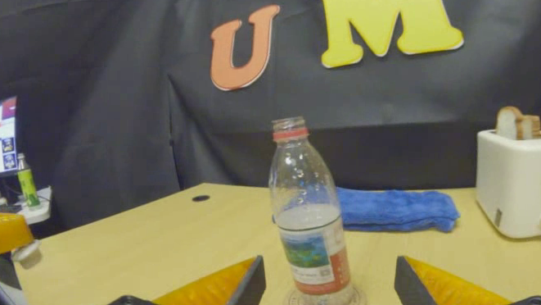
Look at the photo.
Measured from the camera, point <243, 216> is 552 millimeters away.
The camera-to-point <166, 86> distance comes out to 1028 millimeters.
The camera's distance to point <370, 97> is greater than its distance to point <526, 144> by 310 millimeters.
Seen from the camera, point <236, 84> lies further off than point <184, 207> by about 117 millimeters.
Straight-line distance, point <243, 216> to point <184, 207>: 207 millimeters.
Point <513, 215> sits 227 millimeters from the camera.
